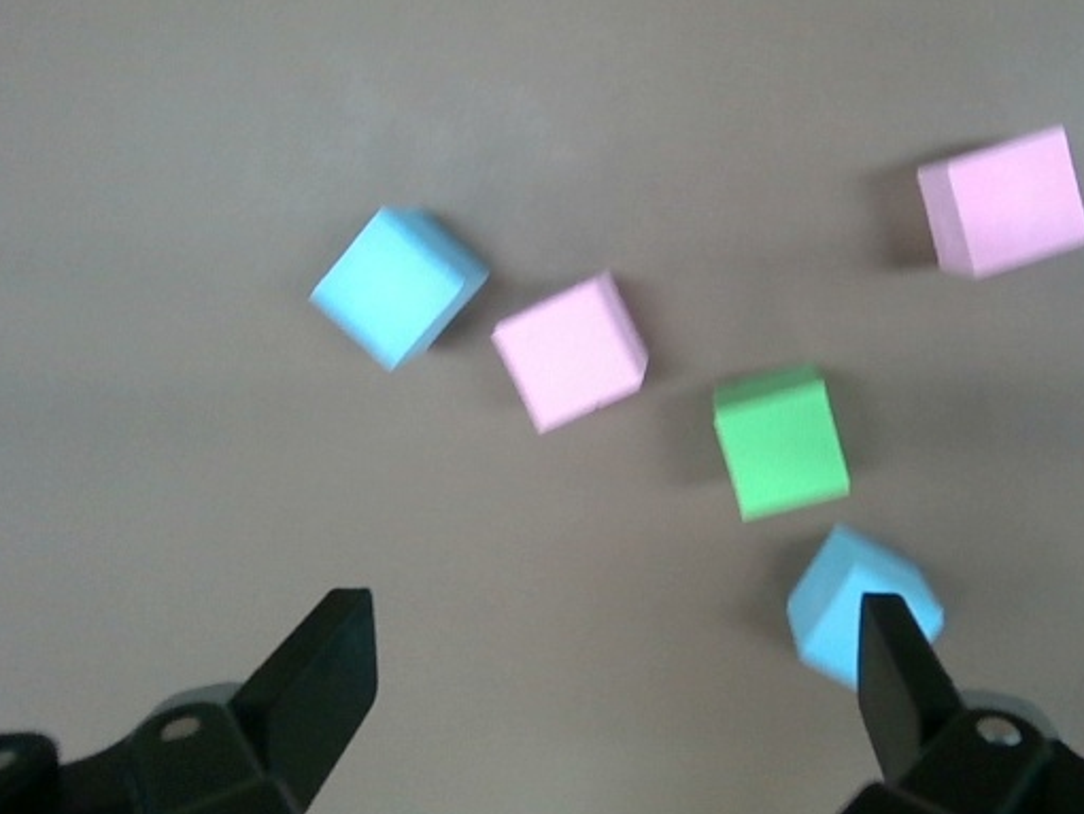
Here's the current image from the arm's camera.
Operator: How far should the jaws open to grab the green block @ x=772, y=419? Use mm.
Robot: 60 millimeters
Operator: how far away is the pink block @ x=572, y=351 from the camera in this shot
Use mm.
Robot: 438 millimeters
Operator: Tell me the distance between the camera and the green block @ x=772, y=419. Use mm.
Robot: 441 millimeters
